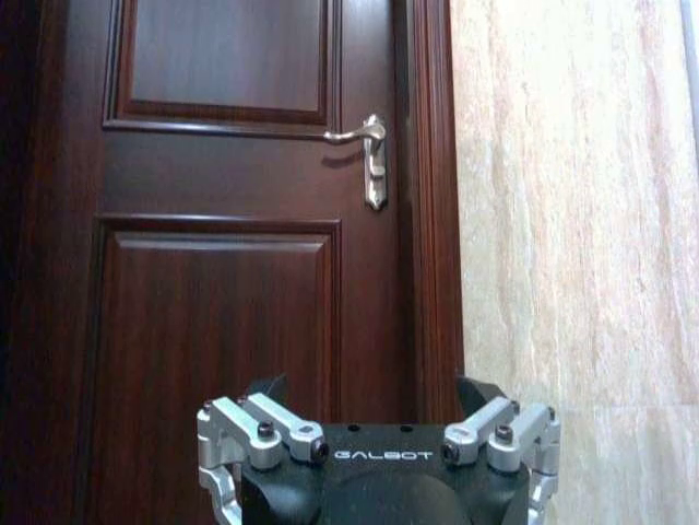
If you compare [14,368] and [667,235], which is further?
[667,235]

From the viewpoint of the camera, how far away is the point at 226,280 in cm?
66.2

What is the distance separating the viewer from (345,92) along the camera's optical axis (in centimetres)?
72.9

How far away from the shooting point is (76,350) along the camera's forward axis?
0.62m

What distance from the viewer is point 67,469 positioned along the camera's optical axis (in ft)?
1.96

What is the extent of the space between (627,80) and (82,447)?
1115 millimetres

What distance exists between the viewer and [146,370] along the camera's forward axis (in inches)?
24.81

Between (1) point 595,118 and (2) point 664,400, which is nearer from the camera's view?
(2) point 664,400

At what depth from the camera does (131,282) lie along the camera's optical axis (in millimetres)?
643

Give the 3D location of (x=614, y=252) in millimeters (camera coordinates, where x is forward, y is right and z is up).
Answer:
(643, 466, 20)

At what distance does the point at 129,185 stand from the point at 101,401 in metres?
0.29

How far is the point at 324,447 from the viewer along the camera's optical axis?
0.436 feet

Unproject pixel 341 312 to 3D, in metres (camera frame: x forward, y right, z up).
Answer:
(0.678, -0.027, -0.064)

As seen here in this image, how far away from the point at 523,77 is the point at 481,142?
13.6cm

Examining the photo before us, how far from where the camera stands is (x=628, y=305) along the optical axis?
63.3 cm

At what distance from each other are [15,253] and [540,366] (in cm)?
90.8

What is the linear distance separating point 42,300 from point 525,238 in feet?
2.79

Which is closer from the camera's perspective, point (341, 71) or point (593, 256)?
point (593, 256)

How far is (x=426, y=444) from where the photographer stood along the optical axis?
13.4 cm

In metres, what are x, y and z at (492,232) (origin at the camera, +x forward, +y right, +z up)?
(0.623, 0.237, 0.045)

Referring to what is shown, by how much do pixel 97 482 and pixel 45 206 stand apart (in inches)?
14.84
